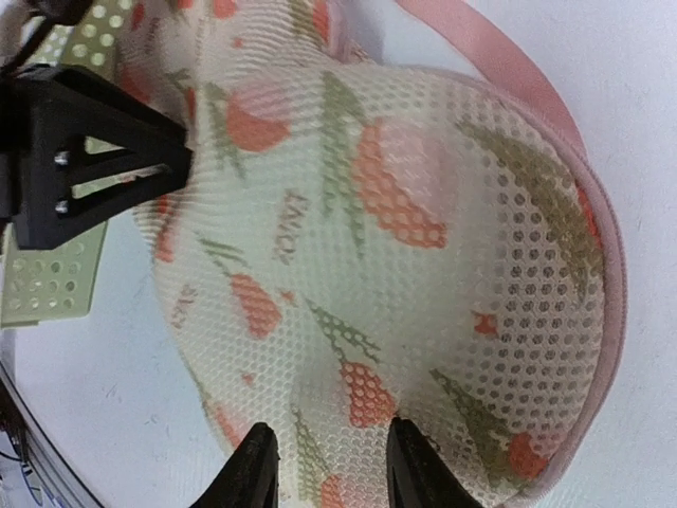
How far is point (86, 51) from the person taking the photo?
7.00 inches

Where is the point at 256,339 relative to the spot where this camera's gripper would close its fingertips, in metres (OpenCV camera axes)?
(-0.023, -0.025, 0.014)

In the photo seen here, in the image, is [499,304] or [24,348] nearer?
[499,304]

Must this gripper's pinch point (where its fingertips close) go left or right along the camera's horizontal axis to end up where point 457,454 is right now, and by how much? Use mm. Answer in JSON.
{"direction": "right", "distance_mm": 31}

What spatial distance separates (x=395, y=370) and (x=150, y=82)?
0.195 meters

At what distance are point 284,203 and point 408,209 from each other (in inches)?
1.47

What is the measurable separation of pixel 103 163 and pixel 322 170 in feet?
0.326

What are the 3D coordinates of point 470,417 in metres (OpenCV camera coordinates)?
(0.034, 0.040, 0.078)

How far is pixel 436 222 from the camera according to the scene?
8.5 centimetres

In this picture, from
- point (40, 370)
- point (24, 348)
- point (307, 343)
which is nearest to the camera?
point (307, 343)

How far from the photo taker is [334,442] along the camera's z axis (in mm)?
92

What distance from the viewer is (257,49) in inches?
4.75

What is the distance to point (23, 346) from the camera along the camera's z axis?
343 millimetres

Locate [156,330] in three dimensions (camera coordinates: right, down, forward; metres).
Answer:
(-0.111, 0.048, 0.209)

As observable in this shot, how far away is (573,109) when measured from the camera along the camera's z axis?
116 mm

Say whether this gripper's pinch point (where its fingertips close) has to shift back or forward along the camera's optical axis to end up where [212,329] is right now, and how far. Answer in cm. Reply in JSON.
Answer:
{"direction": "forward", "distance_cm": 2.4}

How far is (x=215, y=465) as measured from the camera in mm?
182

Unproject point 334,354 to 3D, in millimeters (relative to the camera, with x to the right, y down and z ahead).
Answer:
(1, 26, 95)

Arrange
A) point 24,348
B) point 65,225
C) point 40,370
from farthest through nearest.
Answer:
point 24,348
point 40,370
point 65,225

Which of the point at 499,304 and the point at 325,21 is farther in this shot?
the point at 325,21

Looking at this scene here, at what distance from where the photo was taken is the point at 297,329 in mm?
101

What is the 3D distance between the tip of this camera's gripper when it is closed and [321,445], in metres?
0.004

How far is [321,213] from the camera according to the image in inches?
3.89

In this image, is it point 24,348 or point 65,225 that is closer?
point 65,225

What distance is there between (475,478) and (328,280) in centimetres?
6.7

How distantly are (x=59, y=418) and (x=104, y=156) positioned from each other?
0.327 meters

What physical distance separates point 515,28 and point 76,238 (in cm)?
29.9
